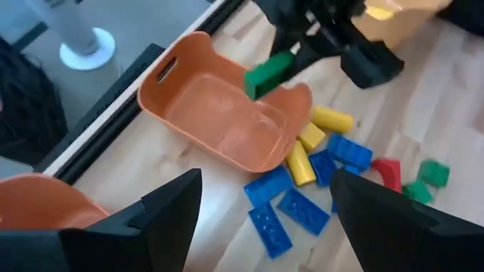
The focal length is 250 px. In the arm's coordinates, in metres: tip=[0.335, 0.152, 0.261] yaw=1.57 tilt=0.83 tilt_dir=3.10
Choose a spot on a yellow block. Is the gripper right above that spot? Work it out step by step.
Yellow block: at (296, 159)
Going straight down, the gripper lands at: (244, 237)
Error right in the picture ~ 0.073 m
Error up in the picture ~ 0.101 m
Picture right, in the arm's axes = (cos(yaw), sin(yaw)) = (cos(1.57), sin(1.57)) = (0.001, 1.000)
Picture up, in the arm's axes = (-sin(yaw), cos(yaw)) = (-1.000, 0.001)
Move = error right * picture right + error up * picture up = 0.073 * (0.001, 1.000) + 0.101 * (-1.000, 0.001) = (-0.101, 0.073) m
New position = tip + move = (0.335, 0.152) + (-0.101, 0.073) = (0.234, 0.225) m
Distance to move = sqrt((-0.101)**2 + 0.073**2) = 0.125 m
Lined up (within 0.02 m)? 0.125 >= 0.02, so no
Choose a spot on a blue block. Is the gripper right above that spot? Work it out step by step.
Blue block: at (274, 237)
Going straight down, the gripper lands at: (244, 237)
Error right in the picture ~ 0.038 m
Error up in the picture ~ -0.001 m
Picture right, in the arm's axes = (cos(yaw), sin(yaw)) = (cos(1.57), sin(1.57)) = (0.001, 1.000)
Picture up, in the arm's axes = (-sin(yaw), cos(yaw)) = (-1.000, 0.001)
Move = error right * picture right + error up * picture up = 0.038 * (0.001, 1.000) + (-0.001) * (-1.000, 0.001) = (0.001, 0.038) m
New position = tip + move = (0.335, 0.152) + (0.001, 0.038) = (0.336, 0.190) m
Distance to move = sqrt(0.001**2 + 0.038**2) = 0.038 m
Lined up (within 0.02 m)? 0.038 >= 0.02, so no
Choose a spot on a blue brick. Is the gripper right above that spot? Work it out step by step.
Blue brick: at (274, 182)
Going straight down, the gripper lands at: (244, 237)
Error right in the picture ~ 0.041 m
Error up in the picture ~ 0.069 m
Picture right, in the arm's axes = (cos(yaw), sin(yaw)) = (cos(1.57), sin(1.57)) = (0.001, 1.000)
Picture up, in the arm's axes = (-sin(yaw), cos(yaw)) = (-1.000, 0.001)
Move = error right * picture right + error up * picture up = 0.041 * (0.001, 1.000) + 0.069 * (-1.000, 0.001) = (-0.069, 0.041) m
New position = tip + move = (0.335, 0.152) + (-0.069, 0.041) = (0.266, 0.193) m
Distance to move = sqrt((-0.069)**2 + 0.041**2) = 0.080 m
Lined up (within 0.02 m)? 0.080 >= 0.02, so no
